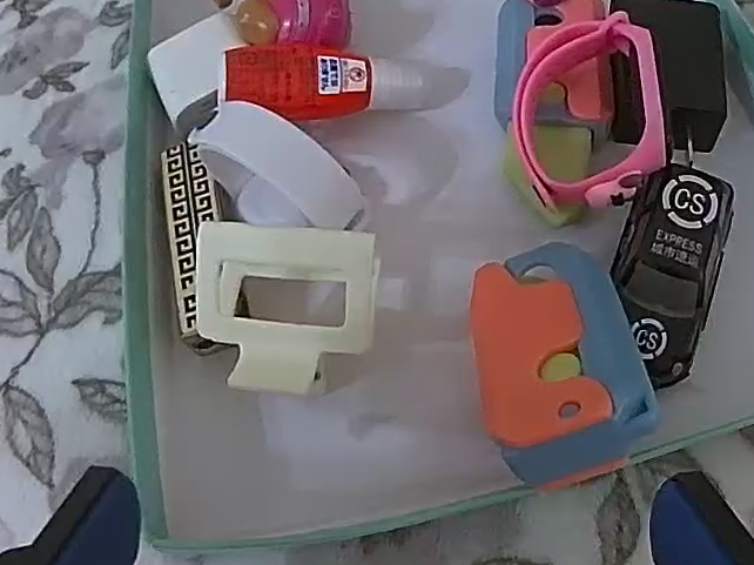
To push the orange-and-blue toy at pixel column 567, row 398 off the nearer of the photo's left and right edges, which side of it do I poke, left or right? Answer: left
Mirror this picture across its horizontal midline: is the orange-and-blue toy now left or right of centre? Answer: right
